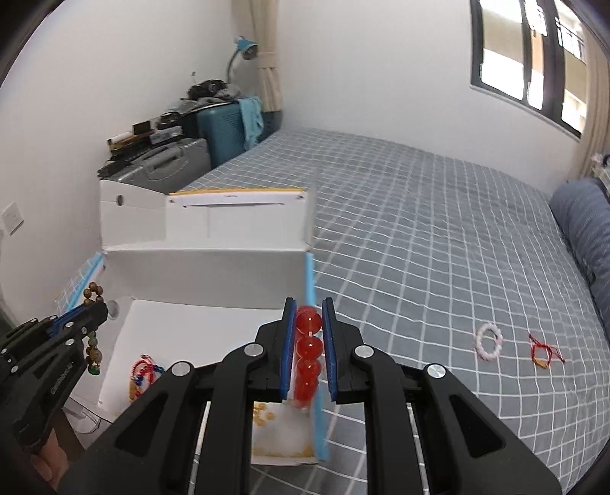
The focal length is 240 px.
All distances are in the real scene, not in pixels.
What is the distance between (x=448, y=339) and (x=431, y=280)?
0.454ft

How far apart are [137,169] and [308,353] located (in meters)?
0.829

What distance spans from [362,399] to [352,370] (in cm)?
1.1

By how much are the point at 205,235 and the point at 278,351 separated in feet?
1.590

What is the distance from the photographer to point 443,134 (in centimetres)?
89.6

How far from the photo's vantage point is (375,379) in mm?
60

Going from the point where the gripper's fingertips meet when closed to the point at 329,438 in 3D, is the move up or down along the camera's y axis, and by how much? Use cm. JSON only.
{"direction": "down", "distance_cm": 18.8}

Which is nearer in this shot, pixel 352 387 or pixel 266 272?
pixel 352 387

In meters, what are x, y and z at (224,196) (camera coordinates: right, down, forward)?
(-0.195, -0.116, 0.496)

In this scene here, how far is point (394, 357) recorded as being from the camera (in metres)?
0.291

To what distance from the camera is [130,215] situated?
346mm

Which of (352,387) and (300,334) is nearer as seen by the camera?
(352,387)

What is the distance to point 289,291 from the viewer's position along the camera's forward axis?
32.9 centimetres

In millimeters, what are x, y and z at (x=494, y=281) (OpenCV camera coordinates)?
(415, 76, 410)

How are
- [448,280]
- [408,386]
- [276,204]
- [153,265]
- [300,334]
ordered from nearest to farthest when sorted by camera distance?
[408,386]
[300,334]
[153,265]
[448,280]
[276,204]

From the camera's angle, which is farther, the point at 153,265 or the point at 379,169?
the point at 379,169

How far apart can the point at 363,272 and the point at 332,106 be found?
39.17 inches

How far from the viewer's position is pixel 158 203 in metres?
0.454

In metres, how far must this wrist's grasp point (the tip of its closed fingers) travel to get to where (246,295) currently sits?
0.228

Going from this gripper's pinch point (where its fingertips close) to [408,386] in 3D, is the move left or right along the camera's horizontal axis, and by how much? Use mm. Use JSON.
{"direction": "right", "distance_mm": 30}

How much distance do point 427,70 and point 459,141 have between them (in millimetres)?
376

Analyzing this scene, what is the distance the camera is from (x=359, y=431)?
0.212 meters

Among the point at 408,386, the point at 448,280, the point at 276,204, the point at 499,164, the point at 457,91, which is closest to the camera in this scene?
the point at 408,386

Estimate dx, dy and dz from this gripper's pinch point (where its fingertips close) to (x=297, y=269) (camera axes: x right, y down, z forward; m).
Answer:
(-0.018, -0.008, 0.172)

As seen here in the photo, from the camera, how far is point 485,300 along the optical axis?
1.204ft

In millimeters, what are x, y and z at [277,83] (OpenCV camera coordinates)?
(-180, -872, 1014)

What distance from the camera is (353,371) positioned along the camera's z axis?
2.69 inches
